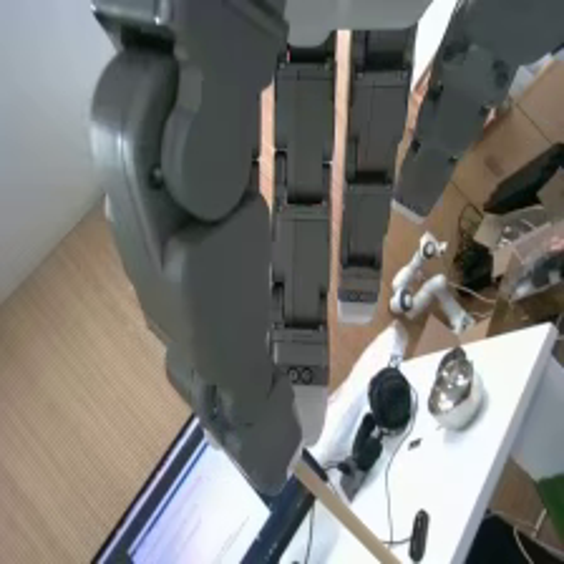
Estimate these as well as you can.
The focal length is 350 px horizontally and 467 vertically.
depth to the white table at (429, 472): 664mm.
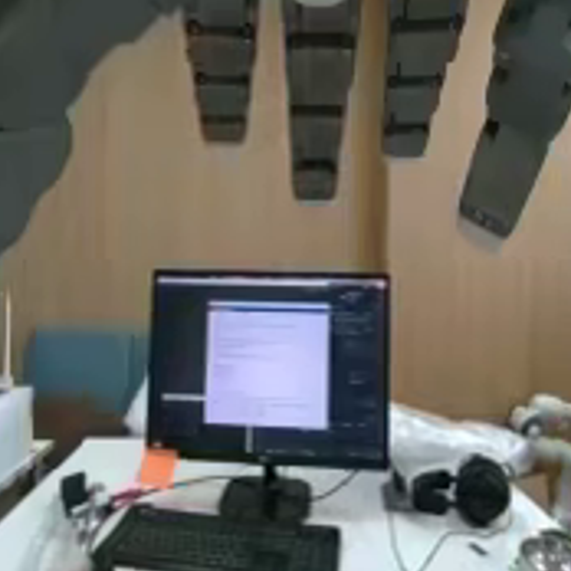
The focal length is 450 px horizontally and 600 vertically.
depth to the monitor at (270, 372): 1010mm.
